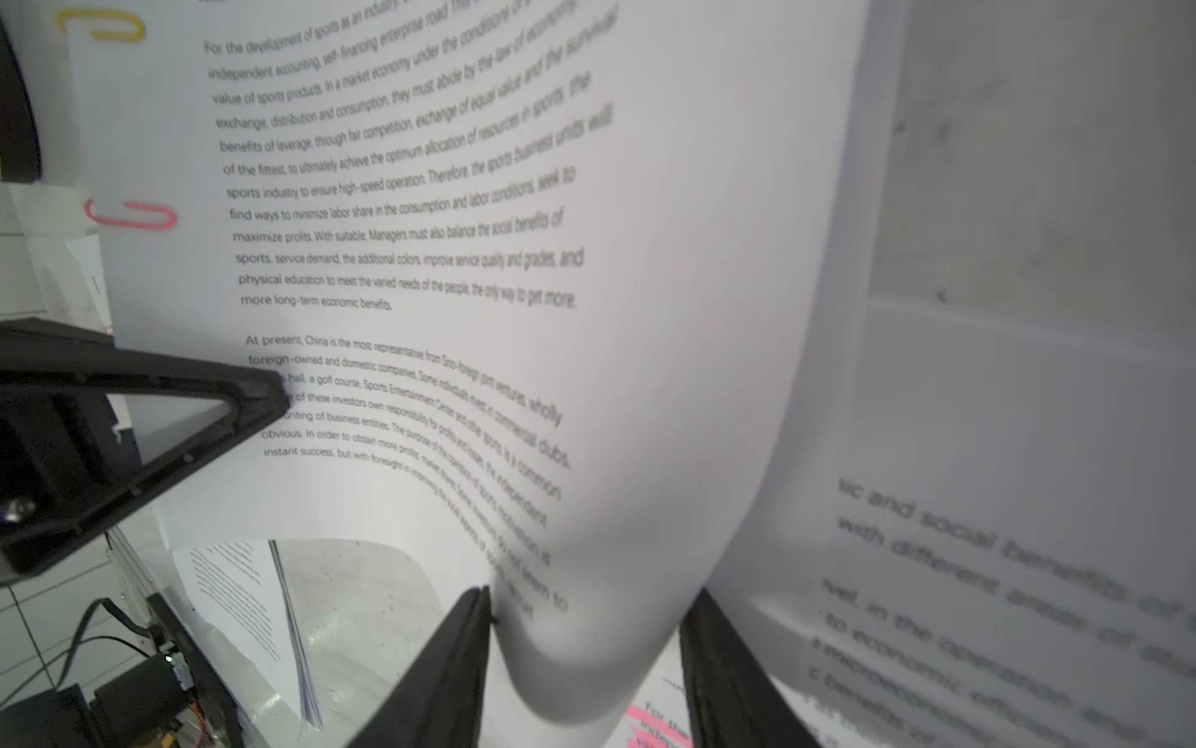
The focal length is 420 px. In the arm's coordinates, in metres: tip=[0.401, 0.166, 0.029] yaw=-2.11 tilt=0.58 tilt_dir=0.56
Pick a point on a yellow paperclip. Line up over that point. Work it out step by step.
Yellow paperclip: pixel (122, 37)
Spot straight below the gripper: (607, 581)
Offset right in the picture: about -0.151 m
Offset up in the picture: about 0.134 m
Picture right, in the arm's axes = (cos(yaw), sin(yaw)) = (cos(-2.11), sin(-2.11)) = (-0.513, -0.858)
Picture up, in the arm's axes = (-sin(yaw), cos(yaw)) = (0.858, -0.513)
Move = offset right * picture right + offset up * picture up = -0.151 * (-0.513, -0.858) + 0.134 * (0.858, -0.513) = (0.192, 0.061) m
Goal = tip + move = (0.401, 0.166) + (0.192, 0.061) = (0.593, 0.227) m
Length of the move = sqrt(0.192^2 + 0.061^2) = 0.201 m
Already lined up (within 0.02 m)? 0.201 >= 0.02, so no
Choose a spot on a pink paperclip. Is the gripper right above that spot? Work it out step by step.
Pink paperclip: pixel (139, 206)
Spot straight below the gripper: (607, 581)
Offset right in the picture: about -0.154 m
Offset up in the picture: about 0.090 m
Picture right, in the arm's axes = (cos(yaw), sin(yaw)) = (cos(-2.11), sin(-2.11)) = (-0.513, -0.858)
Picture up, in the arm's axes = (-sin(yaw), cos(yaw)) = (0.858, -0.513)
Move = offset right * picture right + offset up * picture up = -0.154 * (-0.513, -0.858) + 0.090 * (0.858, -0.513) = (0.156, 0.086) m
Goal = tip + move = (0.401, 0.166) + (0.156, 0.086) = (0.557, 0.252) m
Length of the move = sqrt(0.156^2 + 0.086^2) = 0.178 m
Lined up (within 0.02 m)? 0.178 >= 0.02, so no
